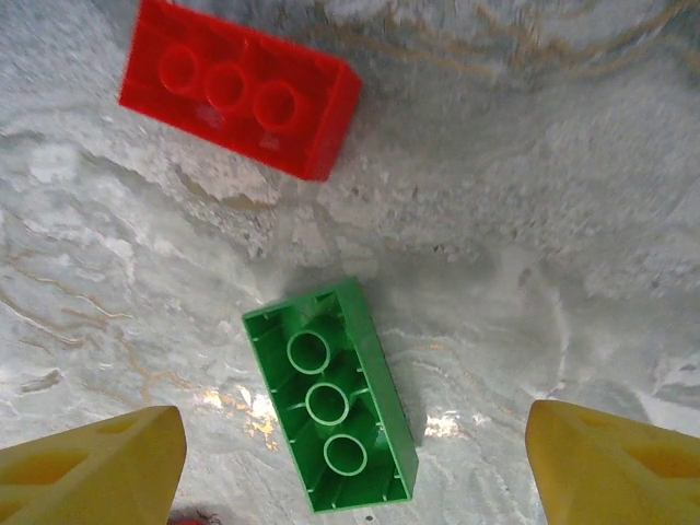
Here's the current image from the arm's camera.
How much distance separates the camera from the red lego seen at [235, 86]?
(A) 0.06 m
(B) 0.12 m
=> (B)
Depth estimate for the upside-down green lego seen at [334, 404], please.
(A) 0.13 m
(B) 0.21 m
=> (A)
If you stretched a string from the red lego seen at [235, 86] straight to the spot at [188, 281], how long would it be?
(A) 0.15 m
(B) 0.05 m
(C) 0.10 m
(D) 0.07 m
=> (D)
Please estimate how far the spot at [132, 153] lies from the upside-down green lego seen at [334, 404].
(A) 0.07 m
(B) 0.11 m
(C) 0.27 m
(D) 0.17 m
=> (B)
